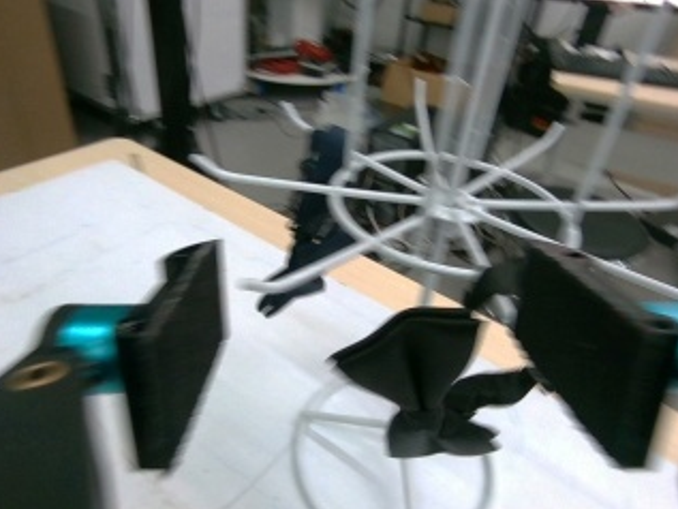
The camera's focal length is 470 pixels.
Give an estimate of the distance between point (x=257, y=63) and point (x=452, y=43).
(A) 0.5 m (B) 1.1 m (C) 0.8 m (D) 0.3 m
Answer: B
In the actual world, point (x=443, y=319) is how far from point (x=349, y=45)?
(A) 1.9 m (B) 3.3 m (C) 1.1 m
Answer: B
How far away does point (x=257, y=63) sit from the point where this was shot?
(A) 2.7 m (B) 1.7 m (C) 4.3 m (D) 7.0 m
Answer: A
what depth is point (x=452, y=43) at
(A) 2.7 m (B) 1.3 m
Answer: A
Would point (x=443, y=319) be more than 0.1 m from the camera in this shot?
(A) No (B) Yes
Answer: B
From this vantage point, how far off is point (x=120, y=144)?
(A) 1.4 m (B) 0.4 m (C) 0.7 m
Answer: C
